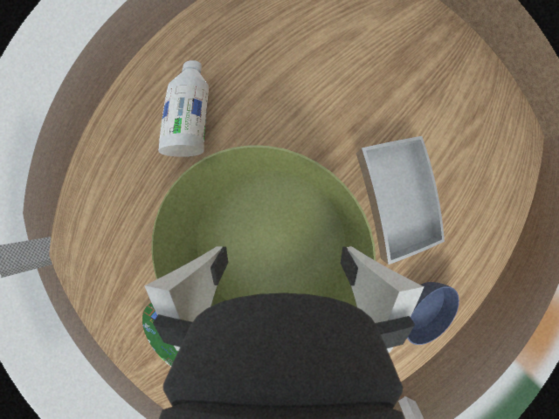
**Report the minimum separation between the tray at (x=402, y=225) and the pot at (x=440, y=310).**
60 mm

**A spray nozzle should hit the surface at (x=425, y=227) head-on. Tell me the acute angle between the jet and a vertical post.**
0°

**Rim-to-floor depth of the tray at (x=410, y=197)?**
23 mm

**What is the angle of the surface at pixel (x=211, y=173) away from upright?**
3°

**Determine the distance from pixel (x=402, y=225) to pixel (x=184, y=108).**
323 mm

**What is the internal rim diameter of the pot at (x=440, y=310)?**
99 mm

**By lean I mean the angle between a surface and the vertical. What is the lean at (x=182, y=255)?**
5°

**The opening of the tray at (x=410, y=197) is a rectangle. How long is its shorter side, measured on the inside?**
88 mm

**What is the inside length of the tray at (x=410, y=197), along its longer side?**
139 mm

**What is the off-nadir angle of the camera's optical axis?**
7°

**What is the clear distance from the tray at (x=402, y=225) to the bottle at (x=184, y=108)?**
199 mm

